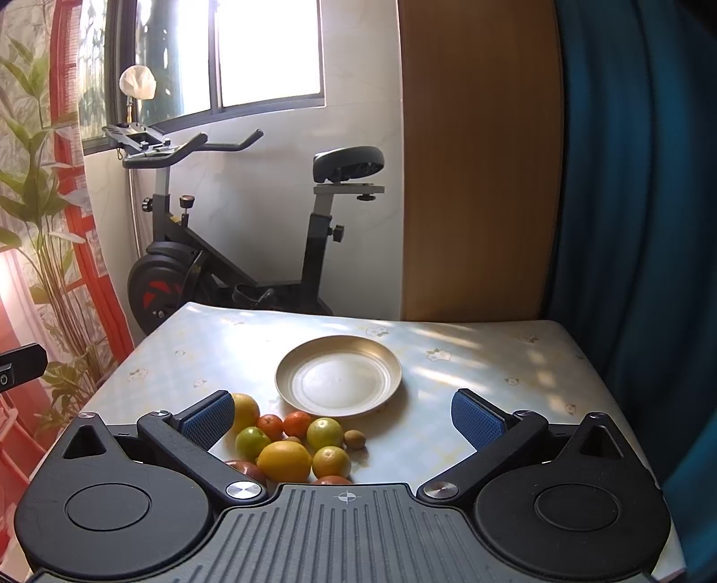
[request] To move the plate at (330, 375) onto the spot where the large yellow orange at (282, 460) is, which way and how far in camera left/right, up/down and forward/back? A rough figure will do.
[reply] 0.05 m to the left, 0.06 m down and 0.19 m back
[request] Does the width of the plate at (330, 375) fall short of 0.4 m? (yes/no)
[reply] yes
